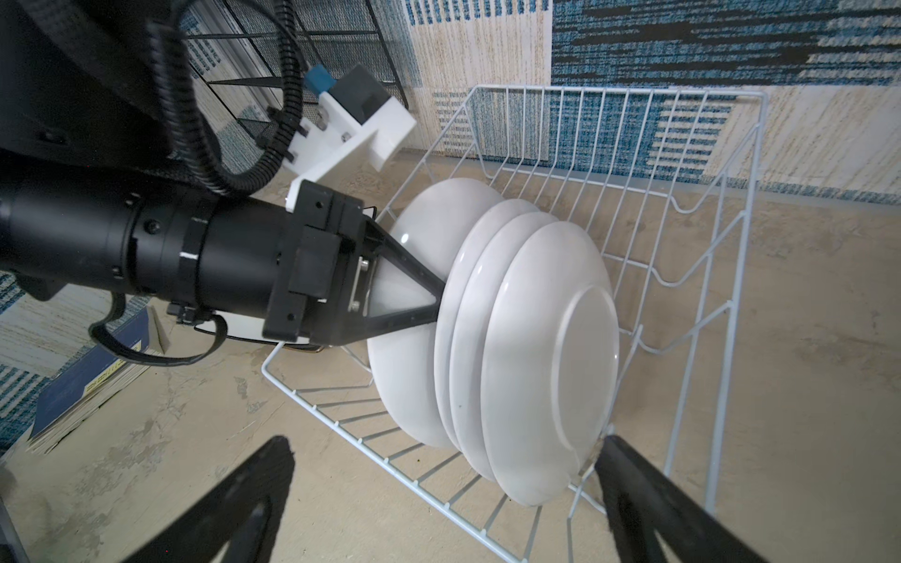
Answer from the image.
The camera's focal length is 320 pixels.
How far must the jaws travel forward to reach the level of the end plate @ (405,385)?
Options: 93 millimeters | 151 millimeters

93 millimeters

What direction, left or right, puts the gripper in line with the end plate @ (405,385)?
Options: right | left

left

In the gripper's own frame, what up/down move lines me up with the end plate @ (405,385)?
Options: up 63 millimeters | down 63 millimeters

down 63 millimeters

